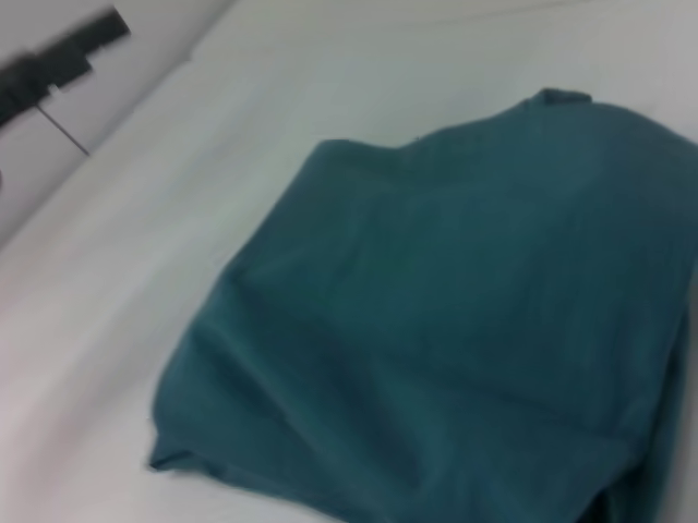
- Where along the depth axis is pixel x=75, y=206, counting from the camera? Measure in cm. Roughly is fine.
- Around 76cm.
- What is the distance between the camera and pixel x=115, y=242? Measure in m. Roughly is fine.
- Around 0.63m.
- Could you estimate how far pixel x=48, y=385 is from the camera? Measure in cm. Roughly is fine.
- Around 52cm.
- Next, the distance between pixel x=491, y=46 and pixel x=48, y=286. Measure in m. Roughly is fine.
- Around 0.47m.
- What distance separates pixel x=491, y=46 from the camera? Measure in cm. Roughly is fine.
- Around 48cm.
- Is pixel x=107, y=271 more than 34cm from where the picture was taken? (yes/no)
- Yes.
